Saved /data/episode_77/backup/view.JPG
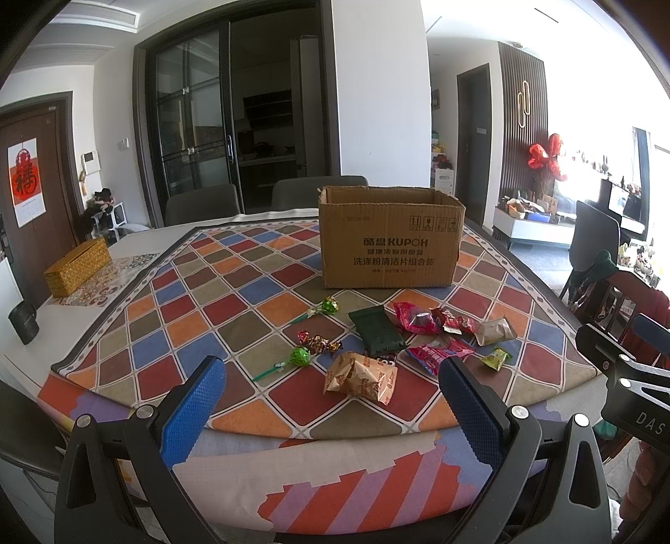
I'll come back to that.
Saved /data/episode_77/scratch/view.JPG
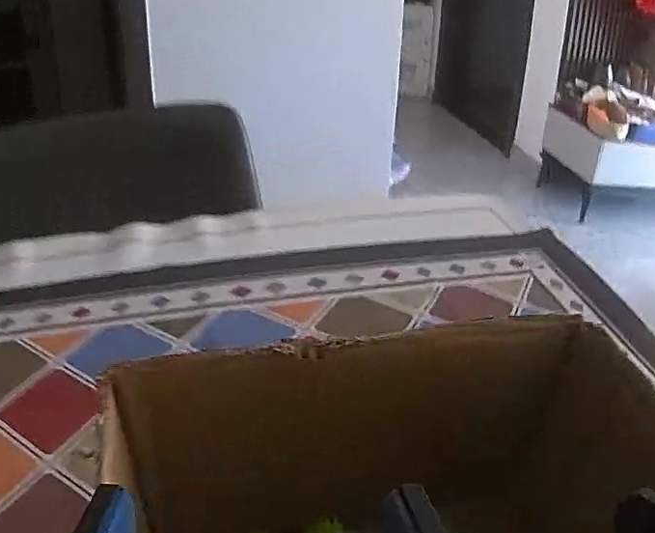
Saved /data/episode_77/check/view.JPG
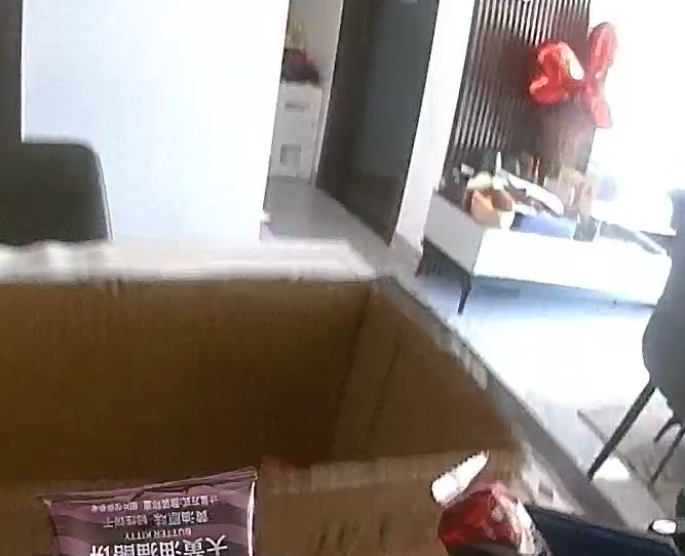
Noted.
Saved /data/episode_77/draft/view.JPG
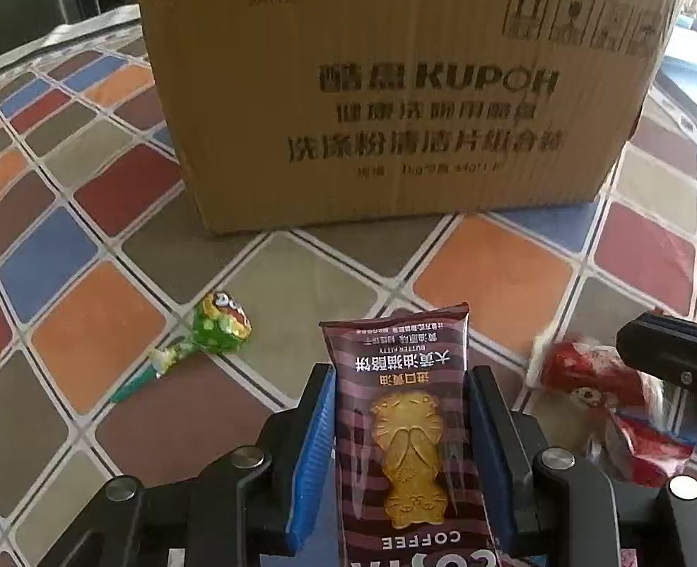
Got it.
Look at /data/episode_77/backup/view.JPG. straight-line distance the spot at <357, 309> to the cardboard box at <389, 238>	0.12 m.
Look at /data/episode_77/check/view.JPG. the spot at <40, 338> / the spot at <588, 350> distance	2.66 m.
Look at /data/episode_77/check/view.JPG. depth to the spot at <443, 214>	2.64 m.
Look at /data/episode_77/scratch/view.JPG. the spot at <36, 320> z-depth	0.48 m.
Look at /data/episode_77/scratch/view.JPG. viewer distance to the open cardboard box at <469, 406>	0.28 m.
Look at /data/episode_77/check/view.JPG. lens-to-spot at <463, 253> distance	2.54 m.
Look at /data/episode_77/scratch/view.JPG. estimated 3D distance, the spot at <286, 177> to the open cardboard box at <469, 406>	1.26 m.
